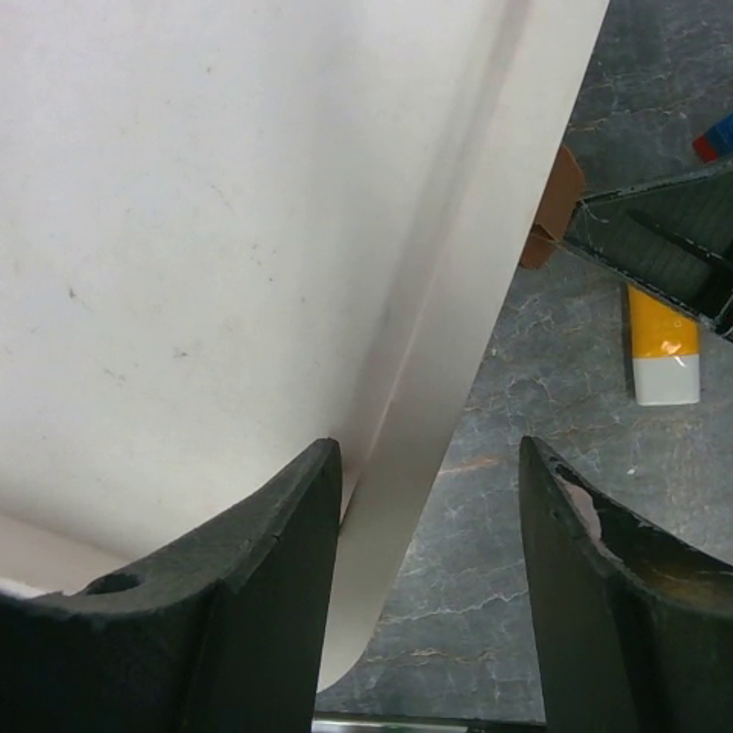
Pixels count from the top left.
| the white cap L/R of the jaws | right |
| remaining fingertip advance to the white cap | 14.3 cm |
